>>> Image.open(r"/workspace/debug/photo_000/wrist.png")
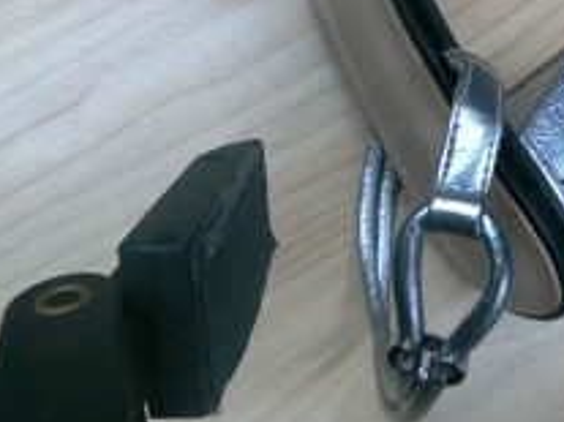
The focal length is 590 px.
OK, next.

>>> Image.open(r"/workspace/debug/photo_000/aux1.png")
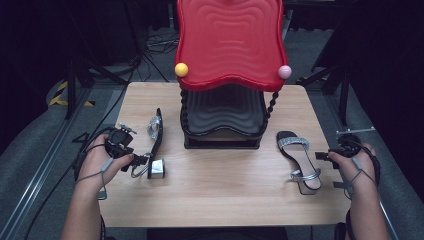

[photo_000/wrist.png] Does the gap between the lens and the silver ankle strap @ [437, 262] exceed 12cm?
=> yes
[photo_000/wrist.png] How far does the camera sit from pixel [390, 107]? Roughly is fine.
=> approx. 16cm
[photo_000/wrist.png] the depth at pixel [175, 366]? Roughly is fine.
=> approx. 8cm
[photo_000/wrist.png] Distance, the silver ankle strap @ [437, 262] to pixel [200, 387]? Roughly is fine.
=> approx. 12cm
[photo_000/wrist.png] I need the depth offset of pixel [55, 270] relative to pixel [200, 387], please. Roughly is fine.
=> approx. 11cm
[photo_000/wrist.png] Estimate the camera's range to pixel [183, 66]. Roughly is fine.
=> approx. 20cm
